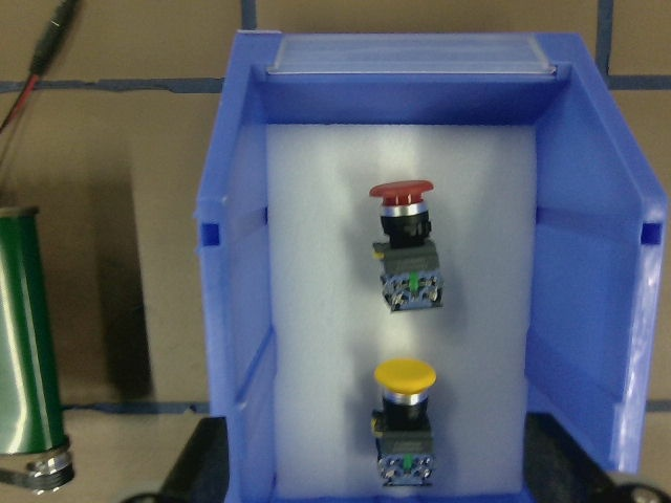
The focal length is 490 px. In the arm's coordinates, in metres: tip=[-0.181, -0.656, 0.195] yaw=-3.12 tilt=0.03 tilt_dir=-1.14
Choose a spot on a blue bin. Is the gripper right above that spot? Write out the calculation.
Blue bin: pixel (602, 199)
Spot straight below the gripper: (359, 315)
Offset right in the image ≈ 0.119 m
Offset up in the image ≈ 0.073 m
Image right, in the arm's axes = (cos(yaw), sin(yaw)) = (cos(-3.12), sin(-3.12)) = (-1.000, -0.022)
Image up, in the arm's axes = (-sin(yaw), cos(yaw)) = (0.022, -1.000)
Move = offset right × image right + offset up × image up = 0.119 × (-1.000, -0.022) + 0.073 × (0.022, -1.000) = (-0.117, -0.076) m
New position = tip + move = (-0.181, -0.656) + (-0.117, -0.076) = (-0.298, -0.732) m
Distance to move = √((-0.117)² + (-0.076)²) = 0.140 m
Lined up (within 0.02 m)? 0.140 ≥ 0.02, so no
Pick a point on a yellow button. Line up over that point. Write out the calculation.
Yellow button: pixel (406, 376)
Spot straight below the gripper: (359, 315)
Offset right in the image ≈ 0.028 m
Offset up in the image ≈ -0.036 m
Image right, in the arm's axes = (cos(yaw), sin(yaw)) = (cos(-3.12), sin(-3.12)) = (-1.000, -0.022)
Image up, in the arm's axes = (-sin(yaw), cos(yaw)) = (0.022, -1.000)
Move = offset right × image right + offset up × image up = 0.028 × (-1.000, -0.022) + (-0.036) × (0.022, -1.000) = (-0.029, 0.035) m
New position = tip + move = (-0.181, -0.656) + (-0.029, 0.035) = (-0.210, -0.621) m
Distance to move = √((-0.029)² + 0.035²) = 0.045 m
Lined up to begin with (within 0.02 m)? 0.045 ≥ 0.02, so no
